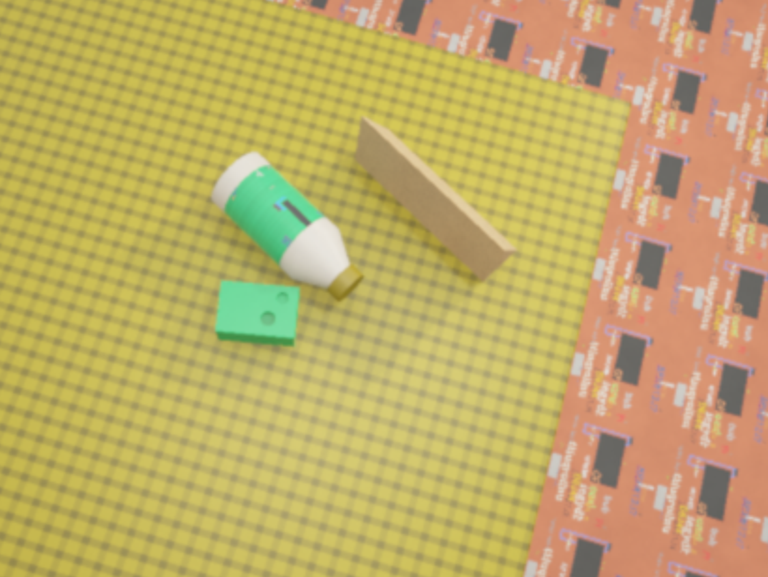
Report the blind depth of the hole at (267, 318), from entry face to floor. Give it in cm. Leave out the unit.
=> 0.6
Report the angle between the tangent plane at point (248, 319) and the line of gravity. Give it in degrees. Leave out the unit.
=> 90
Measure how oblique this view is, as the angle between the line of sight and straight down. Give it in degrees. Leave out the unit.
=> 19
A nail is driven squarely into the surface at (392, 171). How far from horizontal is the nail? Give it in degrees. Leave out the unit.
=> 0
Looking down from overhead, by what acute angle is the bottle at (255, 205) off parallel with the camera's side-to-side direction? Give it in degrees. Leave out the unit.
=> 44
